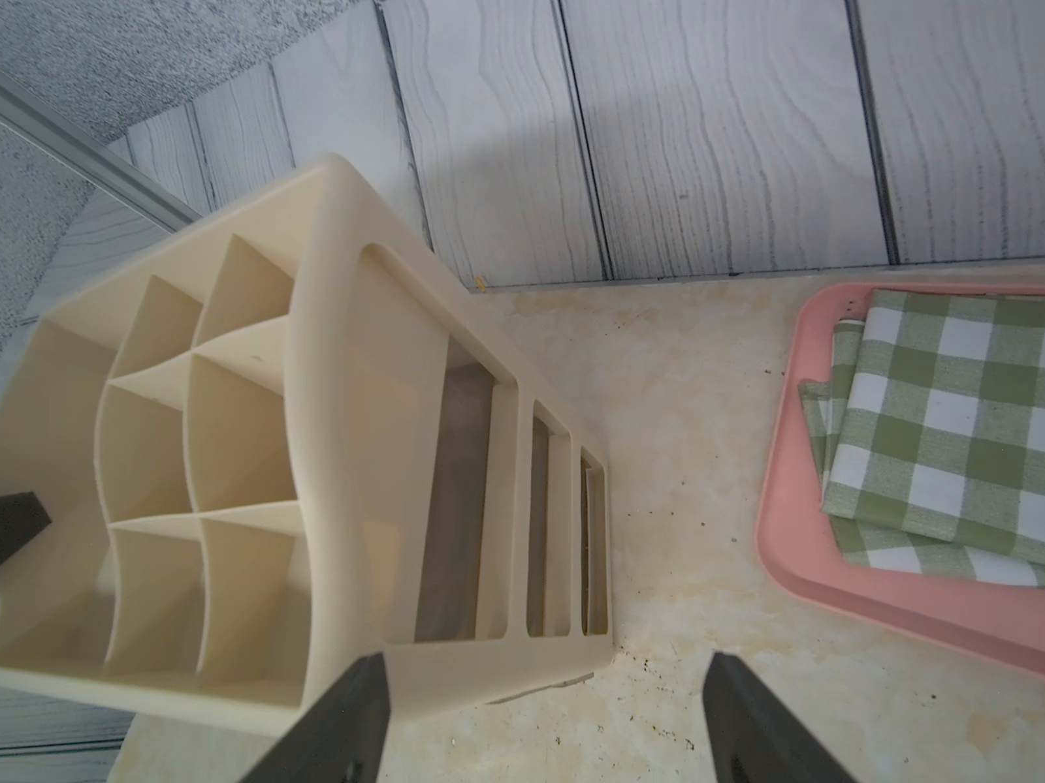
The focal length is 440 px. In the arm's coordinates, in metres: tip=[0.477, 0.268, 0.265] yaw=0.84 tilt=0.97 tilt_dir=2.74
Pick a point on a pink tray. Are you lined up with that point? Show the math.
Pink tray: at (812, 575)
Where the gripper would land if lowered vertically: (703, 645)
Gap right in the image: about 0.073 m
Gap up in the image: about 0.040 m
Image right, in the arm's axes = (cos(yaw), sin(yaw)) = (cos(0.84), sin(0.84)) = (0.667, 0.745)
Image up, in the arm's axes = (-sin(yaw), cos(yaw)) = (-0.745, 0.667)
Move = gap right * image right + gap up * image up = 0.073 * (0.667, 0.745) + 0.040 * (-0.745, 0.667) = (0.019, 0.081) m
New position = tip + move = (0.477, 0.268) + (0.019, 0.081) = (0.496, 0.349) m
Distance to move = sqrt(0.019^2 + 0.081^2) = 0.083 m
Lined up (within 0.02 m)? 0.083 >= 0.02, so no
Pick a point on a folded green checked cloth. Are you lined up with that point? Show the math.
Folded green checked cloth: at (1016, 440)
Where the gripper would land if lowered vertically: (703, 645)
Gap right in the image: about 0.188 m
Gap up in the image: about 0.103 m
Image right, in the arm's axes = (cos(yaw), sin(yaw)) = (cos(0.84), sin(0.84)) = (0.667, 0.745)
Image up, in the arm's axes = (-sin(yaw), cos(yaw)) = (-0.745, 0.667)
Move = gap right * image right + gap up * image up = 0.188 * (0.667, 0.745) + 0.103 * (-0.745, 0.667) = (0.049, 0.209) m
New position = tip + move = (0.477, 0.268) + (0.049, 0.209) = (0.526, 0.477) m
Distance to move = sqrt(0.049^2 + 0.209^2) = 0.215 m
Lined up (within 0.02 m)? 0.215 >= 0.02, so no
